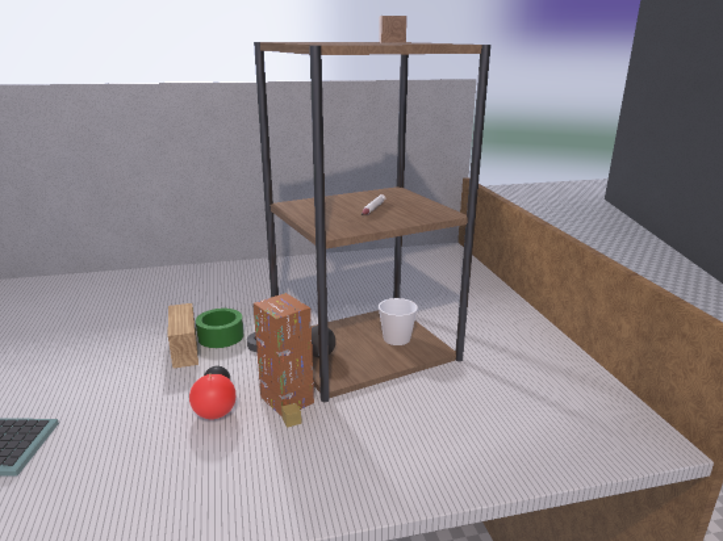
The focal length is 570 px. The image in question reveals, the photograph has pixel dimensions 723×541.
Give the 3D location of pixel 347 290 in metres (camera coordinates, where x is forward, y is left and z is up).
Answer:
(1.529, 0.037, -0.055)

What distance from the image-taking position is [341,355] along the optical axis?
3.918 feet

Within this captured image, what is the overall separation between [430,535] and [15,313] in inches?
54.76

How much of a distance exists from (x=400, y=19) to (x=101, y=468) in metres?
0.936

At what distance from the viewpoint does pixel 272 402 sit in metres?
1.036

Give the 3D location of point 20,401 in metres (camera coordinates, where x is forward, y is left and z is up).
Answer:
(1.064, 0.643, -0.246)

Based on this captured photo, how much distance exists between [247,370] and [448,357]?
420mm

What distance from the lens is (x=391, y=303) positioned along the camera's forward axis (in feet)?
4.154

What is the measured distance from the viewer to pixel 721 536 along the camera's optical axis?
1.827m

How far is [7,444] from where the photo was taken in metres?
0.930

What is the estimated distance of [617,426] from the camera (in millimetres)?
1000

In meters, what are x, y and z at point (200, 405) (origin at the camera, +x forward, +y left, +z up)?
(0.977, 0.279, -0.234)

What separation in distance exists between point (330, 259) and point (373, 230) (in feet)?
2.452

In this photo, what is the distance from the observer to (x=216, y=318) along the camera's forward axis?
1313mm

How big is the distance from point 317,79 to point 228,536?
665mm

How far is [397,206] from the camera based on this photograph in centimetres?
114.4

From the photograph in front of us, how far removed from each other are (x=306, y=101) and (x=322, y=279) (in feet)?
2.661

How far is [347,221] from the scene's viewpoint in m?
1.054
